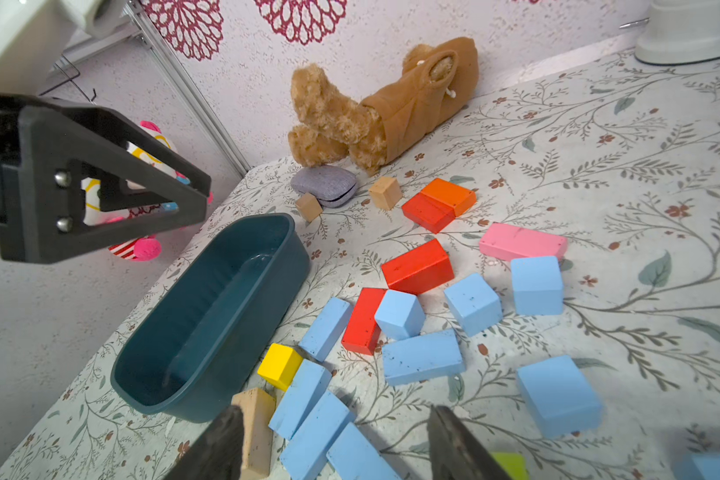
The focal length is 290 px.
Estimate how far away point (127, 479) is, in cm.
30.4
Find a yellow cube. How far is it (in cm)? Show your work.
Location: (280, 365)
Opposite edges: (264, 357), (295, 373)
Size in the image = sqrt((295 - 264)^2 + (373 - 357)^2) = 35 px
Real size ≈ 3.3 cm
Distance = focal length * real size / size in the image = 290 * 3.3 / 35 = 27.3 cm
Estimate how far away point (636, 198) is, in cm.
24.9
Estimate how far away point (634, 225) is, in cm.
23.5
